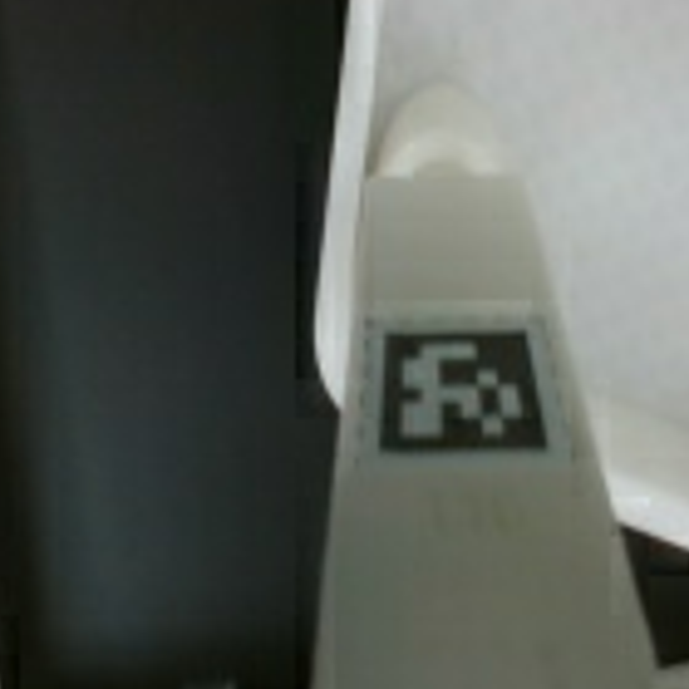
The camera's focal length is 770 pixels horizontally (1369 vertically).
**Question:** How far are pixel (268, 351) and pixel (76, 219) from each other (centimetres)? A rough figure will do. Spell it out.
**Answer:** Five centimetres.

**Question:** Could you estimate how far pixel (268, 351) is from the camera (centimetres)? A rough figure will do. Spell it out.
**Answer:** Twenty-one centimetres.

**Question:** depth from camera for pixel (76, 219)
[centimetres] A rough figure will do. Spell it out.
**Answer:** Twenty-one centimetres.

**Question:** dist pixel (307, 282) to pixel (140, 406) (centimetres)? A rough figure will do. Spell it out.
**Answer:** Five centimetres.

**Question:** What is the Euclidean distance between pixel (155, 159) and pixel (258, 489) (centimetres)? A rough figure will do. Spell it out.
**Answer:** Six centimetres.

